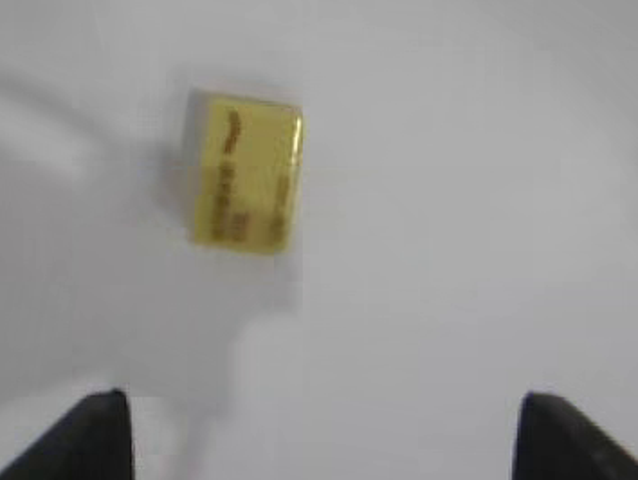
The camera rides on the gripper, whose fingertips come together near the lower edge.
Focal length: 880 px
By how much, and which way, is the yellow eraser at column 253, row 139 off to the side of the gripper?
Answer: I'd say 0.5 inches to the left.
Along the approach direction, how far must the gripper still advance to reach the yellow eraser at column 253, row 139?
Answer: 2.9 inches ahead.
